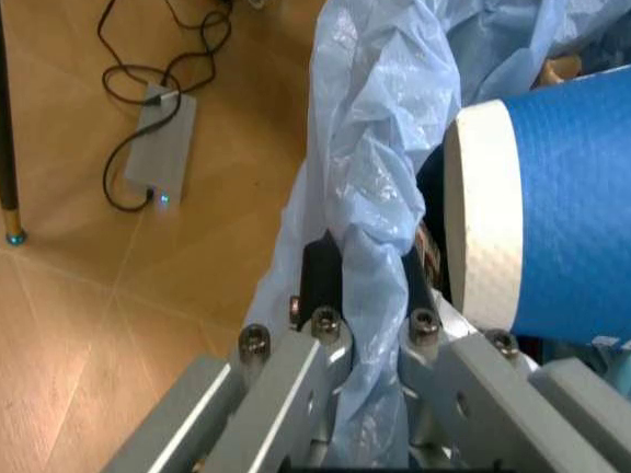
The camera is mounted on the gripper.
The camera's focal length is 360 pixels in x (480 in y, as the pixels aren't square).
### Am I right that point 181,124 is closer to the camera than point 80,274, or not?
no

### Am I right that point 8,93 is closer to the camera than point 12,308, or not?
yes

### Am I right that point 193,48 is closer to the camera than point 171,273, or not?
no

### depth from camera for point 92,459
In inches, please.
approximately 28.3 inches

